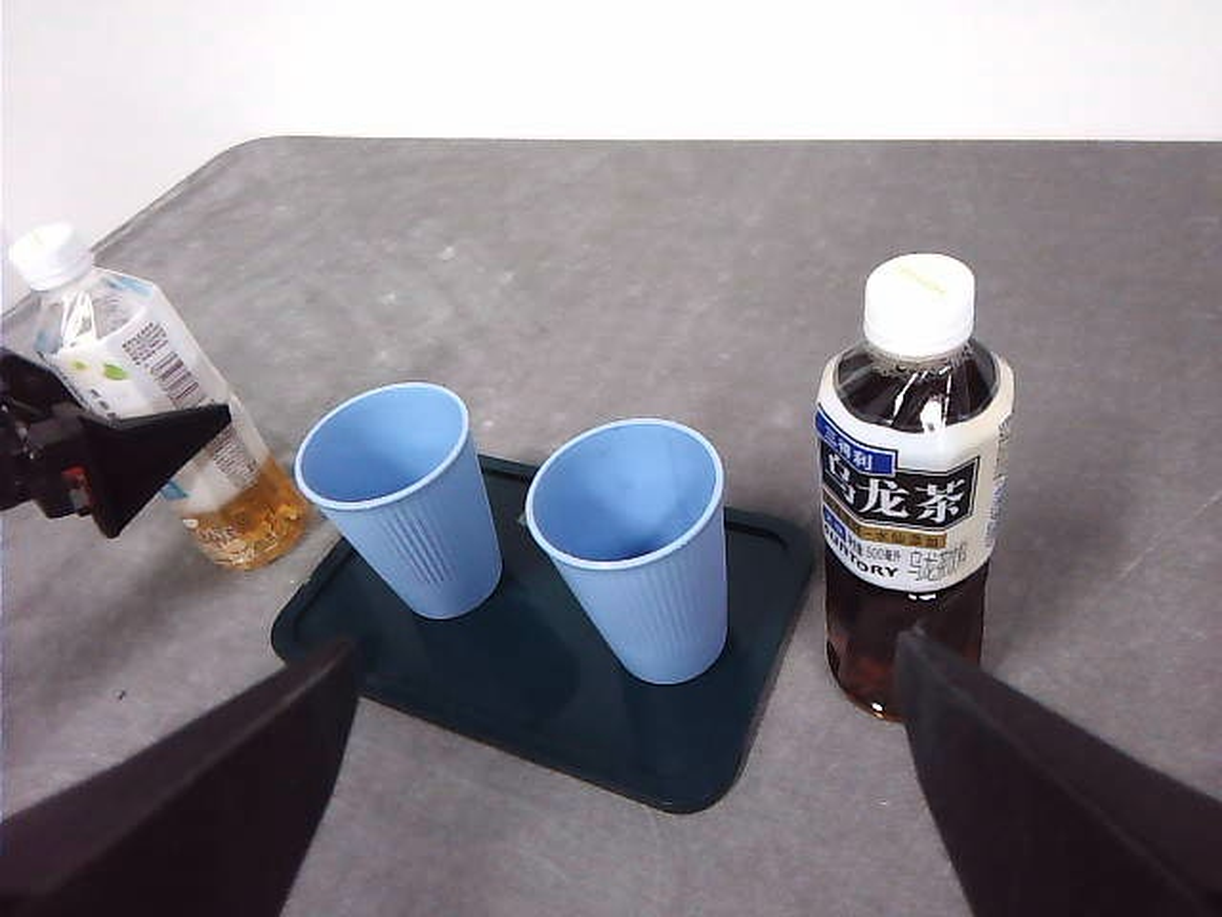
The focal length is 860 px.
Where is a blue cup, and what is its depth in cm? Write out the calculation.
Pixel: (388, 463)
Opposite edges: (343, 404), (499, 574)
Size in pixels = √((499 − 343)² + (574 − 404)²) = 231 px
Physical size ≈ 11.9 cm
Depth = focal length × physical size / size in pixels = 860 × 11.9 / 231 = 44.3 cm
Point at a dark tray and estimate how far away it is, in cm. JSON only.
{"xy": [520, 673], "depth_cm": 42.3}
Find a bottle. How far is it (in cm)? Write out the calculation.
Pixel: (913, 409)
Opposite edges: (821, 477), (1001, 495)
Size in pixels = √((1001 − 821)² + (495 − 477)²) = 181 px
Physical size ≈ 5.8 cm
Depth = focal length × physical size / size in pixels = 860 × 5.8 / 181 = 27.6 cm
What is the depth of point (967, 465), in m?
0.26
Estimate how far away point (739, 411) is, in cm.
52.8
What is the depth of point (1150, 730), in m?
0.35
